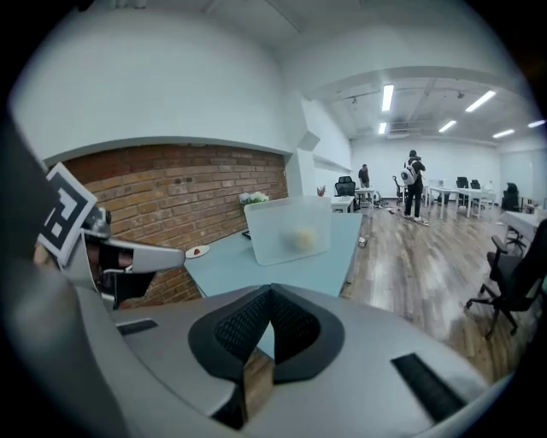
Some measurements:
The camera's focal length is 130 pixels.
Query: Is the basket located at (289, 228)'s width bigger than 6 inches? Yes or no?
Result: Yes.
